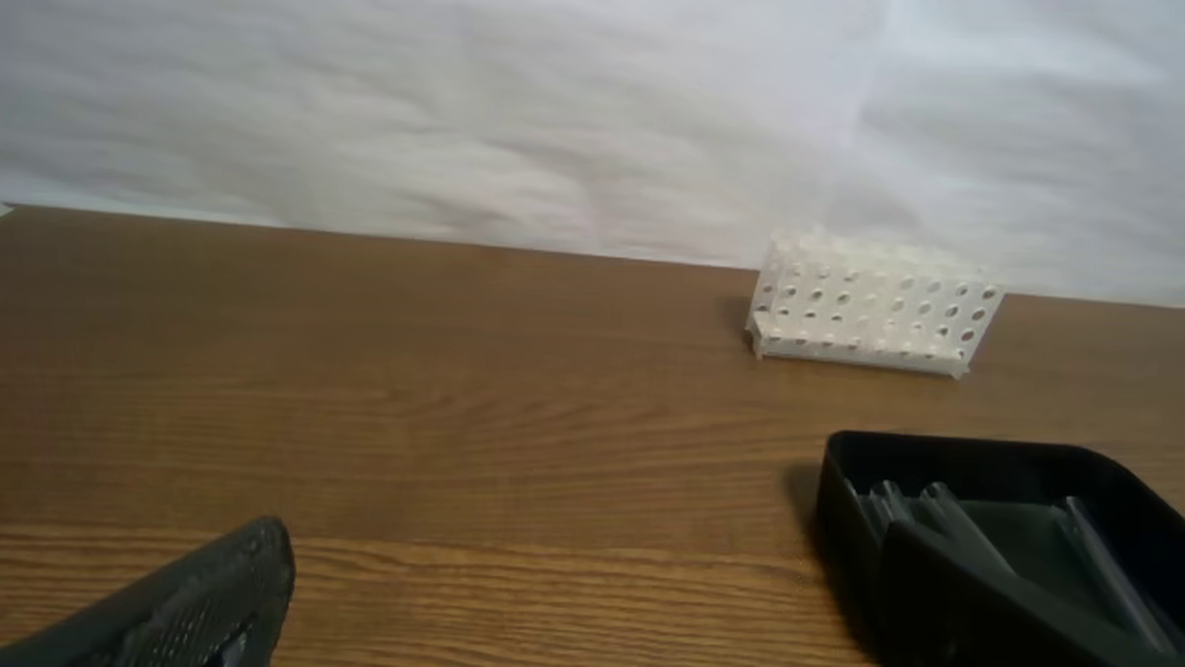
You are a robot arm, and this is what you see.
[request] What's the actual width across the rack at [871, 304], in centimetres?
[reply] 9.9 cm or so.
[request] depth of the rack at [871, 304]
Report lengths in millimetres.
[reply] Roughly 467 mm from the viewpoint.
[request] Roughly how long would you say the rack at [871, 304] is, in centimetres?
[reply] About 19.1 cm.
